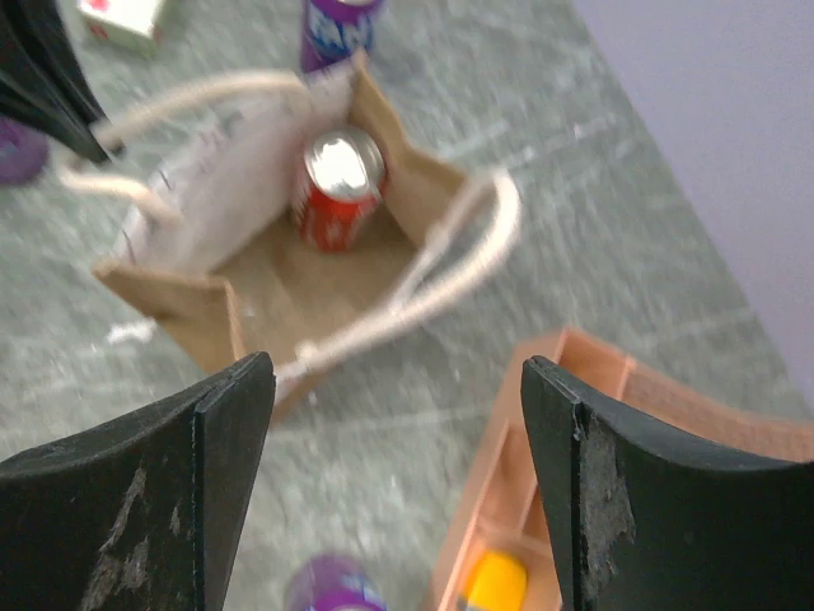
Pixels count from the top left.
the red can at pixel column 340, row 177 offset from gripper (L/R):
5.0 centimetres left
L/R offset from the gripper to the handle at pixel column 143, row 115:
13.8 centimetres left
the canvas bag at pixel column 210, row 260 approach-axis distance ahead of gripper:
18.8 centimetres
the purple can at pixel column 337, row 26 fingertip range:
34.9 centimetres
